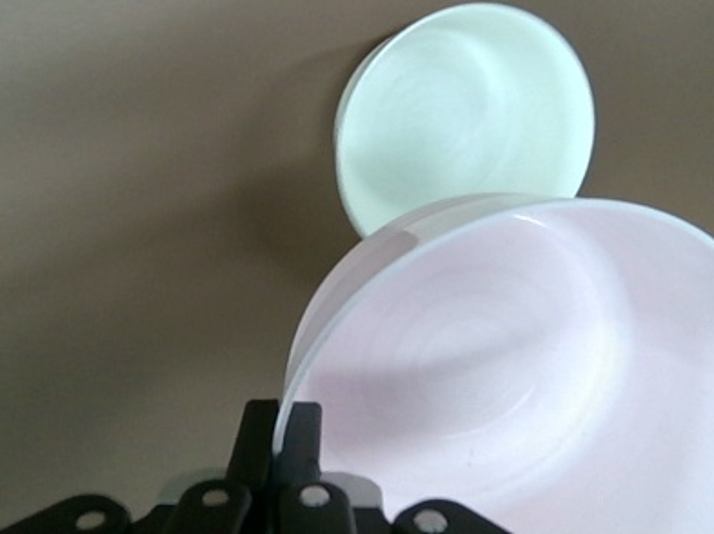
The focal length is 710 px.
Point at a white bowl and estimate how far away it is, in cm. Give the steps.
Pixel: (471, 104)
Endpoints: (334, 135), (587, 86)
Size in the image = sqrt((587 - 334)^2 + (135 - 86)^2) = 258 px
Real size ≈ 12.4 cm
Depth = focal length * real size / size in the image = 710 * 12.4 / 258 = 34.1 cm
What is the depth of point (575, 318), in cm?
20.4
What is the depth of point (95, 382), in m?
0.335
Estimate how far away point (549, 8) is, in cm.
34.7
